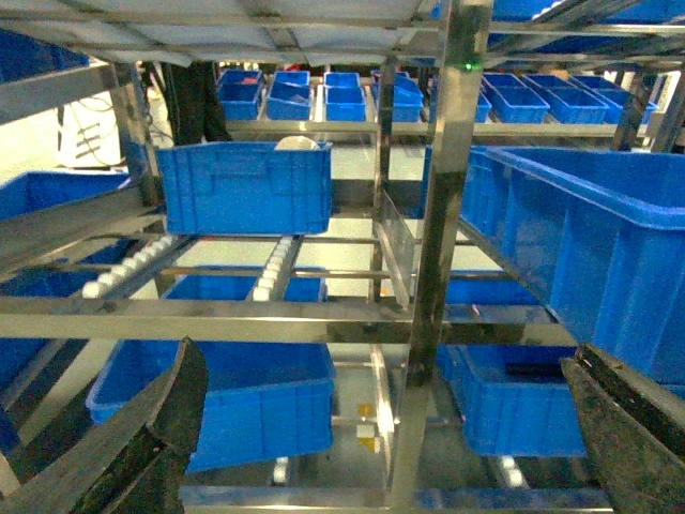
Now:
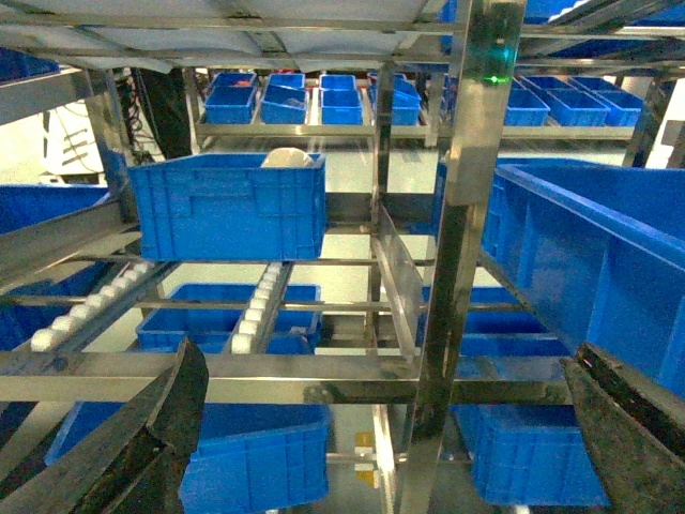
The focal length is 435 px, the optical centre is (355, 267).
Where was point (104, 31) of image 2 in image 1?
[141, 27]
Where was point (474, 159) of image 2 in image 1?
[455, 132]
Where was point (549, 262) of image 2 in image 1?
[527, 229]
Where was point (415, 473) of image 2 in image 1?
[409, 415]
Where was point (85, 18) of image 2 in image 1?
[127, 16]
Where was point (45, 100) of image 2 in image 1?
[77, 91]
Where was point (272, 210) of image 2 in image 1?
[284, 188]
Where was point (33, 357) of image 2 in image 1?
[86, 302]
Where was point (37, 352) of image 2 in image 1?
[89, 299]
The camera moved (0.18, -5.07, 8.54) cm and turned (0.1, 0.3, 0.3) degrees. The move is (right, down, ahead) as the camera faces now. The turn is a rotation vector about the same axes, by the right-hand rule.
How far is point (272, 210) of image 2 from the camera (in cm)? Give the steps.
Match in image 1: (284, 188)
Lens distortion: small
Without the rotation = (284, 188) rotated by (-0.1, -0.3, -0.3) degrees = (281, 189)
Disparity in y = 189 - 210 = -21 px
Pixels from centre = 189 - 267 = -78 px
Depth = (focal length * move down - pixels from centre * move ahead) / disparity = (435 * (-5.07) - (-78) * 8.54) / (-21) = (-2205.45 - (-666.12)) / (-21) = -1539.33 / (-21) = 73.3 cm
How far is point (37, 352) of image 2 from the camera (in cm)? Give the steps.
Match in image 1: (89, 299)
Lens distortion: small
Without the rotation = (89, 299) rotated by (-0.1, -0.3, -0.3) degrees = (86, 301)
Disparity in y = 301 - 352 = -51 px
Pixels from centre = 301 - 267 = 34 px
Depth = (focal length * move down - pixels from centre * move ahead) / disparity = (435 * (-5.07) - 34 * 8.54) / (-51) = (-2205.45 - 290.36) / (-51) = -2495.81 / (-51) = 48.9 cm
